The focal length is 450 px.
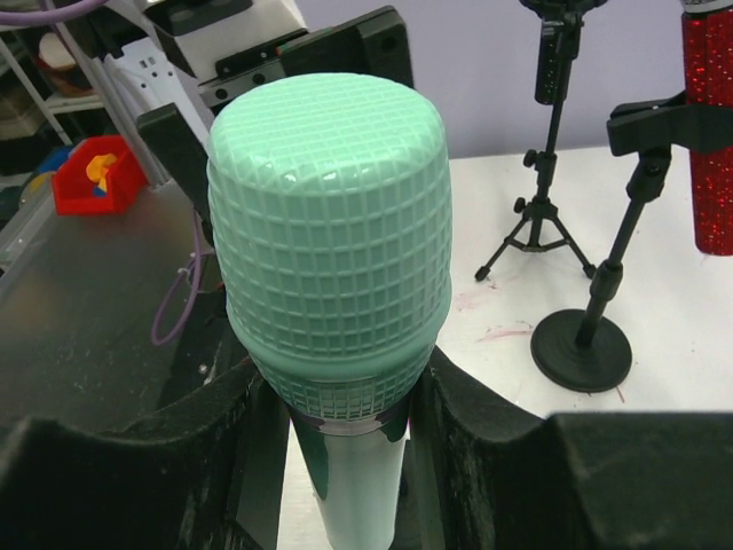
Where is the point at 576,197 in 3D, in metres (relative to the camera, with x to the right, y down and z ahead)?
(0.332, -0.128, 0.717)

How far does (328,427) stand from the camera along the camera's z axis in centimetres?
10.3

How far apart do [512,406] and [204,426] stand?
0.054 m

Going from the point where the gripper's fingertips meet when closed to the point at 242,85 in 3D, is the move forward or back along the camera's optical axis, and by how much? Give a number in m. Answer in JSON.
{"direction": "forward", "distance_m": 0.070}

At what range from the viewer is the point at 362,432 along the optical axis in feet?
0.346

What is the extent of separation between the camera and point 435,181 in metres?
0.069

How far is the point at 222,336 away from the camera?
0.616 metres

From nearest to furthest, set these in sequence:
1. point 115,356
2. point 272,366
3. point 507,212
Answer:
point 272,366 → point 115,356 → point 507,212

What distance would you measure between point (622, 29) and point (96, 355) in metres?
0.935

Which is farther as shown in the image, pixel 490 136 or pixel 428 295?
pixel 490 136

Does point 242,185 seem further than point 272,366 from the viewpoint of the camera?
No

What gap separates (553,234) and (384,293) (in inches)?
25.84

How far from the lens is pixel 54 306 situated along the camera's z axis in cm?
70.2

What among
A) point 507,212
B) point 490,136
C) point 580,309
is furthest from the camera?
point 490,136

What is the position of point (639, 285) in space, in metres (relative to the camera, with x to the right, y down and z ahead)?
(0.354, 0.011, 0.585)

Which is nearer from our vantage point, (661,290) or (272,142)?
(272,142)

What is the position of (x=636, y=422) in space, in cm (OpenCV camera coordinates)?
(2.0, 1.1, 3.4)

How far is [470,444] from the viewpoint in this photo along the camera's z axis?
5.8 centimetres

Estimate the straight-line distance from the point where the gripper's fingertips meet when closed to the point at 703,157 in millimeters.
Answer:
300

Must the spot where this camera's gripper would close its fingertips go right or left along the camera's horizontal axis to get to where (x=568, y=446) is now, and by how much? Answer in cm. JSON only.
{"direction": "right", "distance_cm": 2.3}

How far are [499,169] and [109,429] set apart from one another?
71.0 centimetres

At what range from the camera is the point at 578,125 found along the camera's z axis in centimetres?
82.6

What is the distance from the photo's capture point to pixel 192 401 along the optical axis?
86 millimetres

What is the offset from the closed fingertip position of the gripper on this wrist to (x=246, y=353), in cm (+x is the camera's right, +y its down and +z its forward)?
(-15.6, 8.1, 44.5)

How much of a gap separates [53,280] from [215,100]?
0.698 m

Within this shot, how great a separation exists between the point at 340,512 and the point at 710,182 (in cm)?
33.5

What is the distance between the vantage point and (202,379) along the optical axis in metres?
0.573
